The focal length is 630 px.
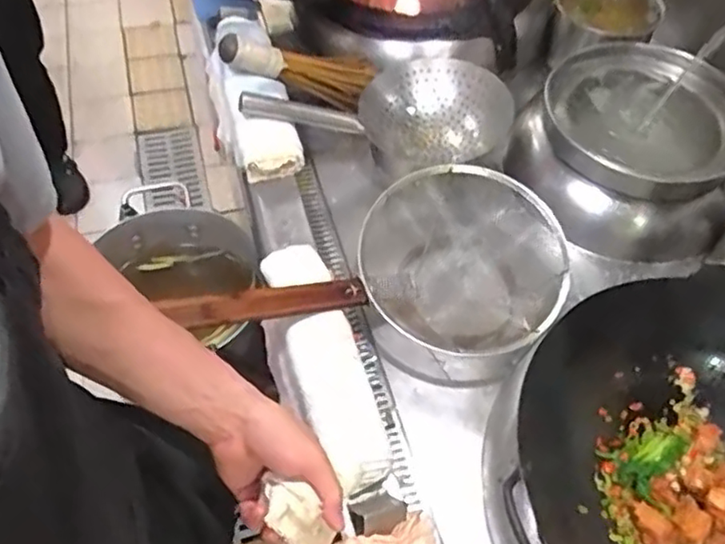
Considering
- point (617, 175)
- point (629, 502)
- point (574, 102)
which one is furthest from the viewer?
point (574, 102)

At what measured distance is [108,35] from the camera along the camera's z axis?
231.7 cm

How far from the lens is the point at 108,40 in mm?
2297

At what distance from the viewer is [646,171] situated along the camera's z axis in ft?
2.981

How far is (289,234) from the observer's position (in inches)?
35.62

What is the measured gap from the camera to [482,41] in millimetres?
1166

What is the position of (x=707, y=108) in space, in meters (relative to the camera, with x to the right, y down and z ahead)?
(0.548, -0.260, 0.997)

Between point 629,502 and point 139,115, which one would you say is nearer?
point 629,502

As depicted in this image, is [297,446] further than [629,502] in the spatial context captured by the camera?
No

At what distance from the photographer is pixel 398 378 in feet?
2.823

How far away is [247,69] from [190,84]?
4.119ft

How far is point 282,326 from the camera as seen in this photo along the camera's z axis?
31.85 inches

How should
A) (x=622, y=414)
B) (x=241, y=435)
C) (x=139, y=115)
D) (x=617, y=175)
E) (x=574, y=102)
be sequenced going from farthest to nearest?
(x=139, y=115) > (x=574, y=102) > (x=617, y=175) > (x=622, y=414) > (x=241, y=435)

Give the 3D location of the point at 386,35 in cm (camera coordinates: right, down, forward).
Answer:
(4.3, -42.7, 113.3)

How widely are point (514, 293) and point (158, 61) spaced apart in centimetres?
178.1

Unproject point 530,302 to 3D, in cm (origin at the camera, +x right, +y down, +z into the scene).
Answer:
(24.4, 4.4, 91.6)

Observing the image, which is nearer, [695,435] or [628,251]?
[695,435]

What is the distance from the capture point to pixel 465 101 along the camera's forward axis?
3.545 ft

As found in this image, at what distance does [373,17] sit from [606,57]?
1.367 ft

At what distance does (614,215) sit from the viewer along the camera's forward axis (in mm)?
961

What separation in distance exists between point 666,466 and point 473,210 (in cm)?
43.6

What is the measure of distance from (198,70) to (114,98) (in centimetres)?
30.1

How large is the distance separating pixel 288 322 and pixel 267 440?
274 millimetres
